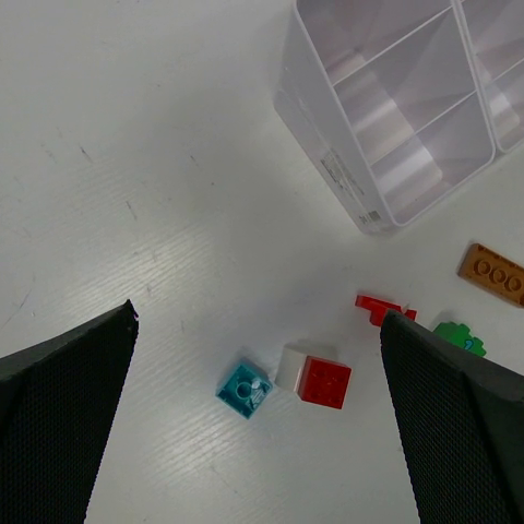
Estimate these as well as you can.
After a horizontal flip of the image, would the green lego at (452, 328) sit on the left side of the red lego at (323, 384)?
yes
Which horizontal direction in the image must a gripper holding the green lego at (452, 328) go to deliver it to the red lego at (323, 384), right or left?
left
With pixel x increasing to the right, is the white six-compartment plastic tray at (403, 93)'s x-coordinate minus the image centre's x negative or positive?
positive
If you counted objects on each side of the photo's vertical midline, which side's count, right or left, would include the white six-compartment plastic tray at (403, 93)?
right
